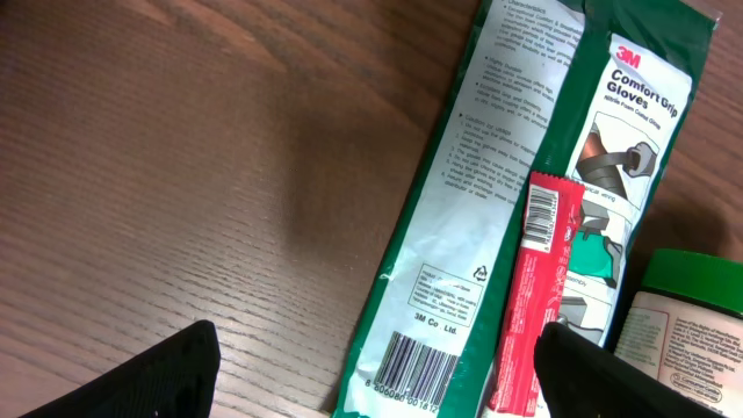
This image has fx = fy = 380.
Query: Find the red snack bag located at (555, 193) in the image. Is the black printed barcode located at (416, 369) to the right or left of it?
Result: left
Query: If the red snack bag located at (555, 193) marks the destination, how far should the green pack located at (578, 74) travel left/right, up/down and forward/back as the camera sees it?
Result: left 1.5 cm, down 6.4 cm and back 0.4 cm
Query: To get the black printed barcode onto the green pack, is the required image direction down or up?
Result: up
